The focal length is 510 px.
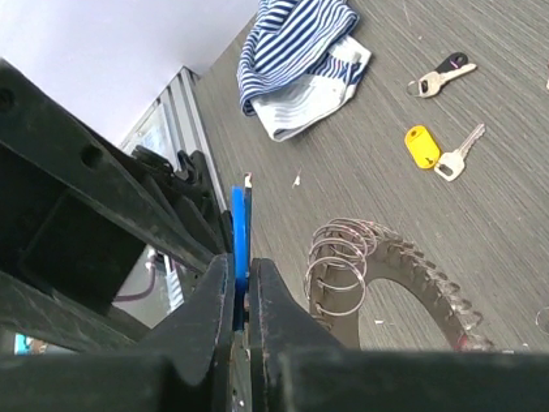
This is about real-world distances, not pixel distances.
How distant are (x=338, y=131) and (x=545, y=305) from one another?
0.27 m

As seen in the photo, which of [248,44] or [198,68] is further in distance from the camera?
[198,68]

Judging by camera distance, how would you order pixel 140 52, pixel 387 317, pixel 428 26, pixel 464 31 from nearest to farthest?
pixel 387 317 < pixel 464 31 < pixel 428 26 < pixel 140 52

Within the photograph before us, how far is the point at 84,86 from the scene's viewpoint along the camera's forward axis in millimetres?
832

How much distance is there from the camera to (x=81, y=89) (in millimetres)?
832

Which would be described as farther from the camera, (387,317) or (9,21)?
(9,21)

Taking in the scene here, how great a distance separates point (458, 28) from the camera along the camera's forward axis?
1.562ft

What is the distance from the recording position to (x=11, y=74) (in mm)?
157

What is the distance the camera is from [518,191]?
0.38m

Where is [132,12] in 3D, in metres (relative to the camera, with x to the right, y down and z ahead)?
(-0.217, -0.295, 0.768)

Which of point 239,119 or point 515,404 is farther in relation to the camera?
point 239,119

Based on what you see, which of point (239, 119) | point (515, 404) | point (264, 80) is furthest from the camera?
point (239, 119)

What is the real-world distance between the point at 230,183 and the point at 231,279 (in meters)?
0.52

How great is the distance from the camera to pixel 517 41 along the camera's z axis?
429 millimetres

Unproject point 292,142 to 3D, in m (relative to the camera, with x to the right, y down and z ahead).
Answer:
(0.020, -0.072, 0.586)

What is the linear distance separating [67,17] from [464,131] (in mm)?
601

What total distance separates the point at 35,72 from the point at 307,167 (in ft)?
1.65

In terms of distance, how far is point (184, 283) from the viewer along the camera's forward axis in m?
0.64

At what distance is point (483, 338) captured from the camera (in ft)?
1.19

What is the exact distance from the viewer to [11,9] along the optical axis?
711 millimetres

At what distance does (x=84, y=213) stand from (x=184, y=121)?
61.0cm

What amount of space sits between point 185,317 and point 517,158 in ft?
1.19

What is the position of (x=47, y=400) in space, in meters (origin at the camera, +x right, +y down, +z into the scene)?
(-0.015, 0.012, 0.032)
